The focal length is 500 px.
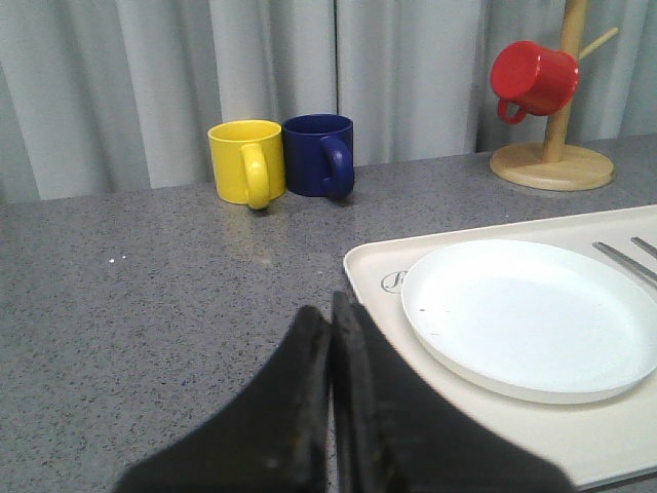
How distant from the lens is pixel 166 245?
528 millimetres

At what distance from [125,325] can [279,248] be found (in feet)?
0.536

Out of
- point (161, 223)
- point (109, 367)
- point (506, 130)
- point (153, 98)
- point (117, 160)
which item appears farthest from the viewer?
point (506, 130)

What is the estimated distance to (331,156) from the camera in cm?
57.2

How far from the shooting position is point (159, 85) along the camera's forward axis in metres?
0.617

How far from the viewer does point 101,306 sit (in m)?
0.437

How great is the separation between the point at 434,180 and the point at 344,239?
19.3cm

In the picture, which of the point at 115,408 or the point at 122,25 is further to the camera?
the point at 122,25

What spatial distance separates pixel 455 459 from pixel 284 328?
0.346 m

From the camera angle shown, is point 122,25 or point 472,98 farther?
point 472,98

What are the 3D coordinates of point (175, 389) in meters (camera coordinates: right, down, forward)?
(-0.105, 0.113, 0.346)

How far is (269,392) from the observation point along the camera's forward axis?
8.0cm

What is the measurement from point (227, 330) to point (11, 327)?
0.181 metres

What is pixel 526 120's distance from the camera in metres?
0.734

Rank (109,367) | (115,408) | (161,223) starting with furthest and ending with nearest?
(161,223) → (109,367) → (115,408)

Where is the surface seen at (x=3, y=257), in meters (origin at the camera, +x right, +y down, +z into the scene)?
(-0.336, 0.035, 0.524)

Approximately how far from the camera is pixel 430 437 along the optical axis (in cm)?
6.6

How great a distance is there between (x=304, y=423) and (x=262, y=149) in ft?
1.725

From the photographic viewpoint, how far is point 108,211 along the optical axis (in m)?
0.614

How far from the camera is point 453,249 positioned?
460 millimetres

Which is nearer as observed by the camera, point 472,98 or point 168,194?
point 168,194

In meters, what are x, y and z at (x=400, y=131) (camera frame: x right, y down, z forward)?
(0.101, -0.130, 0.714)

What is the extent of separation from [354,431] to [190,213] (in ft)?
1.772
